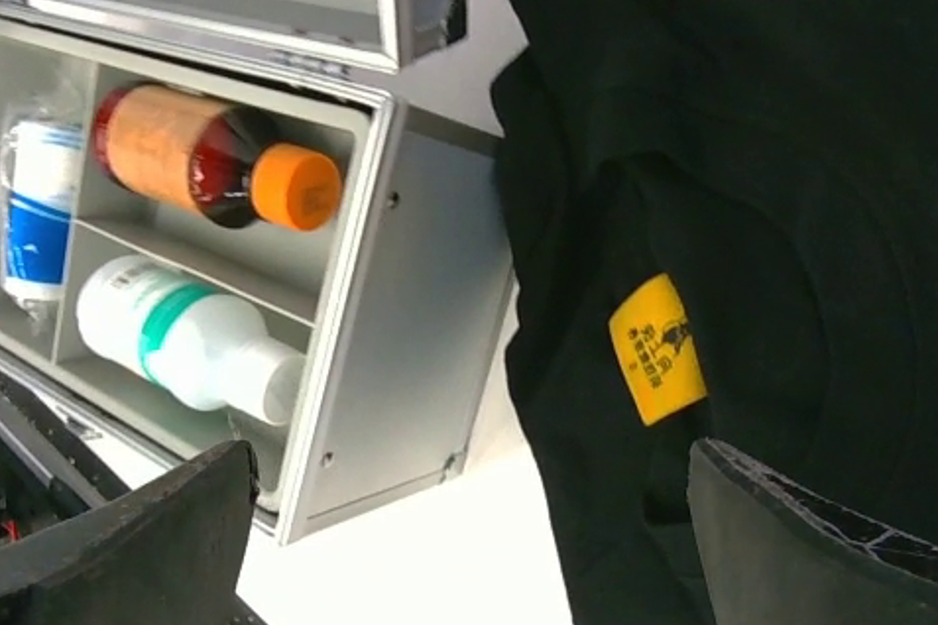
length estimate for the yellow label seen at column 651, row 340	4.5 cm
width across the yellow label seen at column 651, row 340	2.7 cm
measured depth of the black cloth seen at column 819, row 109	25.2 cm
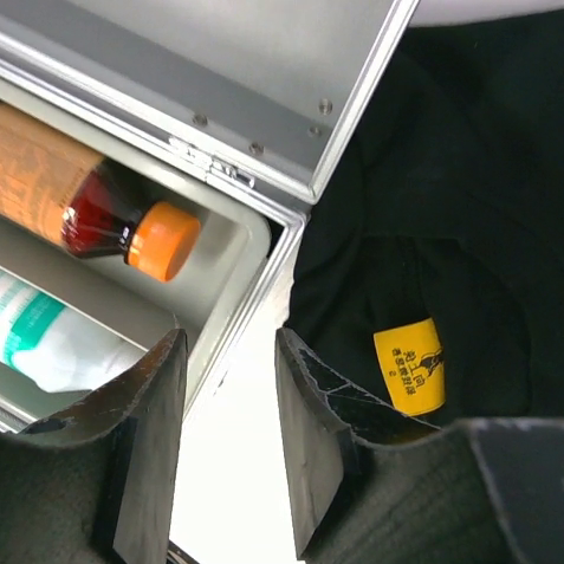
measured depth of the black cloth seen at column 464, row 213	21.4 cm
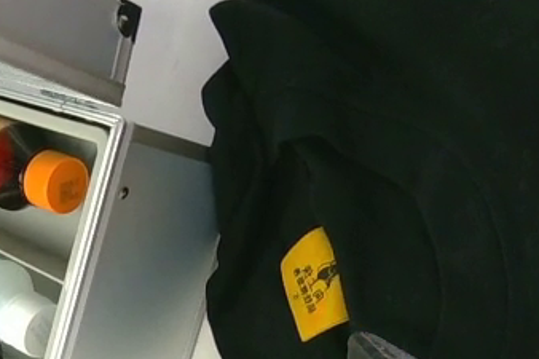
measured depth of the yellow label seen at column 310, row 272	29.2 cm
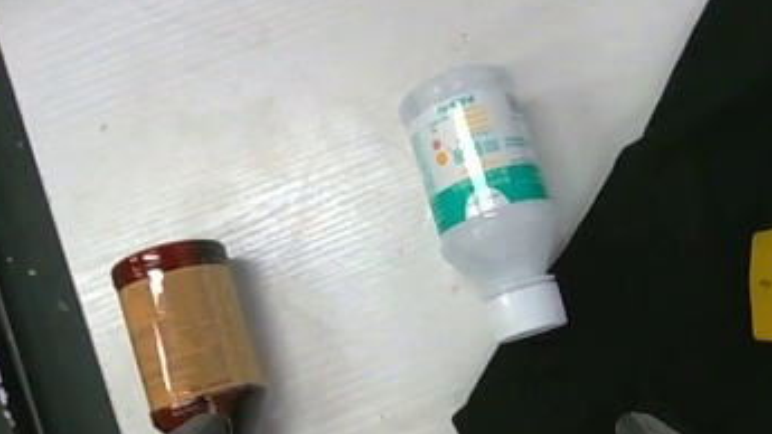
measured depth of the bottle seen at column 495, row 222	31.4 cm
